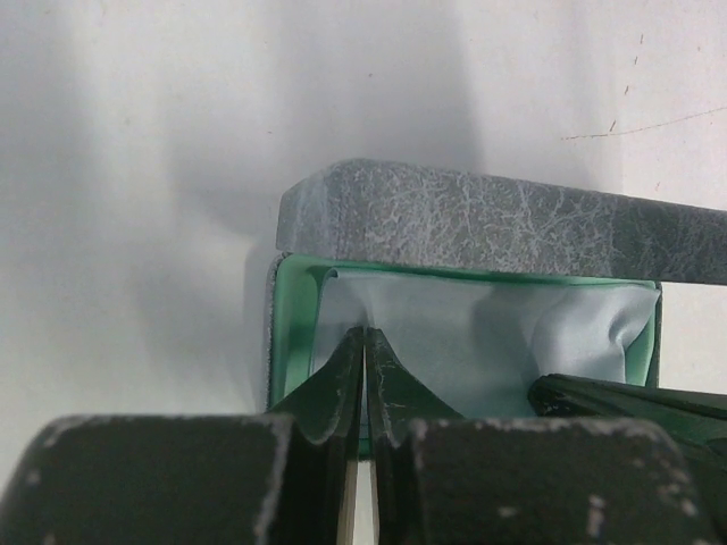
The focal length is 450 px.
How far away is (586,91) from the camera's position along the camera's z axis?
0.629 ft

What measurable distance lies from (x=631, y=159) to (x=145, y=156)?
0.20 m

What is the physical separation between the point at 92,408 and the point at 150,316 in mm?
31

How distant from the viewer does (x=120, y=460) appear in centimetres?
3.3

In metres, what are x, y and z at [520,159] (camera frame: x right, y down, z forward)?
(0.062, -0.047, 0.180)

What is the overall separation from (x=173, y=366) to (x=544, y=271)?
0.366ft

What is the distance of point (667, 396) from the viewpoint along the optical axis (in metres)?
0.13

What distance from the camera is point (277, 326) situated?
0.14 m

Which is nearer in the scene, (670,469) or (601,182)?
(670,469)

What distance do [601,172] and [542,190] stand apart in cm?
13.9

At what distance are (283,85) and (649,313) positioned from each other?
16.9 cm

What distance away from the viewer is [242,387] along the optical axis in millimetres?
143

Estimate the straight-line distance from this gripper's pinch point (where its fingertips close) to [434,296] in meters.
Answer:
0.03

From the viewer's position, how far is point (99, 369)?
0.425 feet

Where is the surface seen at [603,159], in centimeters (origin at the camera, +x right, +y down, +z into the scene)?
(10.5, -5.2, 19.5)

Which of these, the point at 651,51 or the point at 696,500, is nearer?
the point at 696,500

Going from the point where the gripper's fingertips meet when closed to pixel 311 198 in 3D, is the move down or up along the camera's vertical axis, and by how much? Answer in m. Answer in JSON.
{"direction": "up", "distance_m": 0.032}

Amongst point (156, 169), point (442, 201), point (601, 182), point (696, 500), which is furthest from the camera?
point (601, 182)

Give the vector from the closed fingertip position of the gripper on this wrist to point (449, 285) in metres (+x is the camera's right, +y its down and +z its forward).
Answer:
(0.032, -0.014, 0.014)

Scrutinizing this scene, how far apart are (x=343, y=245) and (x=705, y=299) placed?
22.9 cm

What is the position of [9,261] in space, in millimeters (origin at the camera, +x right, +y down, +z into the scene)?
(-99, -4, 122)

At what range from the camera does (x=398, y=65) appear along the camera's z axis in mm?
161

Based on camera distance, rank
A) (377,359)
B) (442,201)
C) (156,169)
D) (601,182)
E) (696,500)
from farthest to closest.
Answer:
(601,182) > (156,169) > (377,359) > (442,201) > (696,500)

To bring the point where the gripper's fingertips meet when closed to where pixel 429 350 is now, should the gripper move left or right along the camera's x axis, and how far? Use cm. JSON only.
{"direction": "right", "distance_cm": 2.5}

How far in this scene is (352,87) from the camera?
155mm

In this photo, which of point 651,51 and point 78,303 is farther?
point 651,51

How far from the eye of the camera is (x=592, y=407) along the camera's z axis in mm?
143
